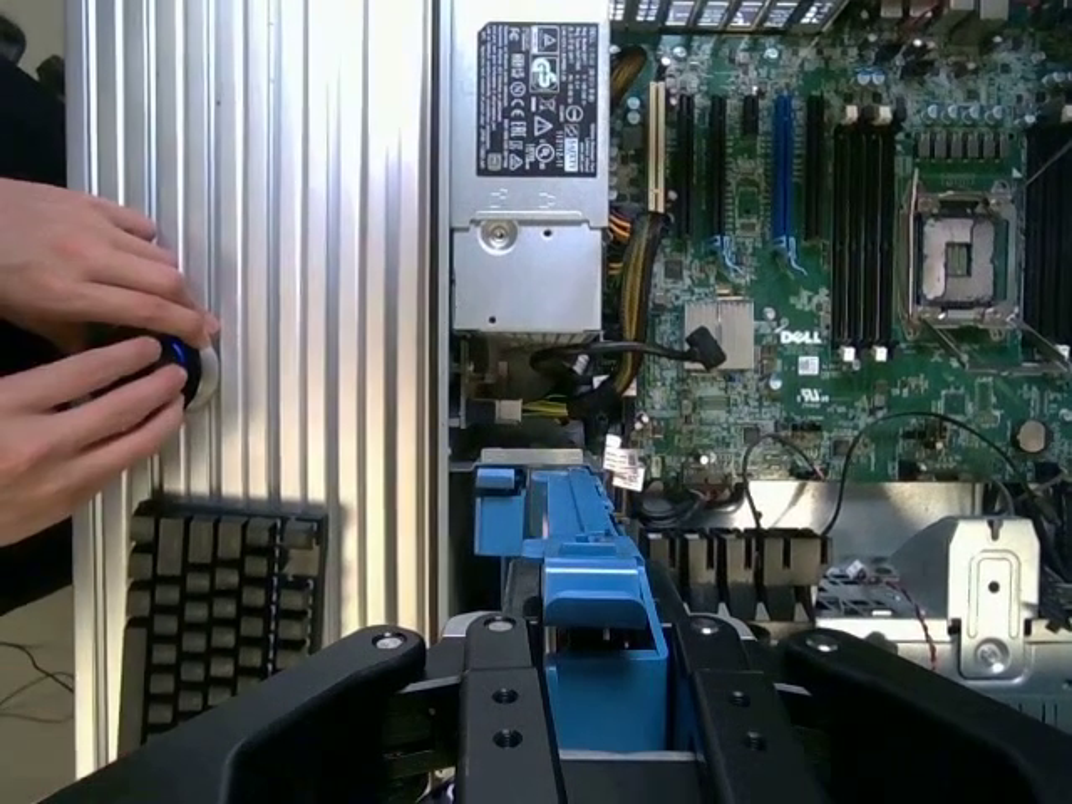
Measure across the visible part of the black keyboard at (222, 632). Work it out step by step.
Physical size ~ 12.2 cm
Opposite edges: (126, 627), (319, 638)
Size in the image = sqrt((319 - 126)**2 + (638 - 627)**2) = 193 px
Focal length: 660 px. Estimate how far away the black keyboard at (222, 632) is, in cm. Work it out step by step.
Depth = focal length * physical size / size in the image = 660 * 12.2 / 193 = 41.7 cm
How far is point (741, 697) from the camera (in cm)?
8.9
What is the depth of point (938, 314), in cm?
42.2
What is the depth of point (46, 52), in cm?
124.1
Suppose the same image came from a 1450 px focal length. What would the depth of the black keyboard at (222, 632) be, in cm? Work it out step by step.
Depth = focal length * physical size / size in the image = 1450 * 12.2 / 193 = 91.7 cm
